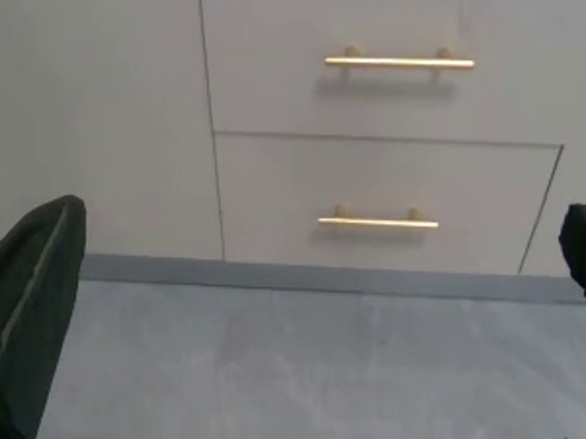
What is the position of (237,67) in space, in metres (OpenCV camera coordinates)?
(-0.059, -0.160, 0.674)

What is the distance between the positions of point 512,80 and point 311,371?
0.449 meters

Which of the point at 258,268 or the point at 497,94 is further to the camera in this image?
the point at 258,268

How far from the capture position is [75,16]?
64.7cm

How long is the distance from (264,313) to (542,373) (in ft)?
1.285

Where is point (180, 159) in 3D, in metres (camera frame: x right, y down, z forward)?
(-0.135, -0.072, 0.760)

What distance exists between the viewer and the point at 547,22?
62.0cm

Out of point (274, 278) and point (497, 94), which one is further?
point (274, 278)

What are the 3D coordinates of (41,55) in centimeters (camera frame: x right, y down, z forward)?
(-27.0, -17.6, 67.8)

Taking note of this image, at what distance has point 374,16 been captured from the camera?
62.8cm

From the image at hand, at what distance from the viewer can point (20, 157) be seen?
2.538 ft

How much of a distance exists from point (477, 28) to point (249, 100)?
247mm

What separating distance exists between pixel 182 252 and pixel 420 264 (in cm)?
32.1

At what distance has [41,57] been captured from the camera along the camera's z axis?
0.680 m

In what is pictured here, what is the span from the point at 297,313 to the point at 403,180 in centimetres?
28.5

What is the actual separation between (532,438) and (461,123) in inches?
15.69

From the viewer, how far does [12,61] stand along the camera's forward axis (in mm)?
685

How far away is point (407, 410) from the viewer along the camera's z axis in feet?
2.650

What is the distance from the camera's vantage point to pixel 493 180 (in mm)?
744

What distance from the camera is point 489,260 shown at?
82.6 cm
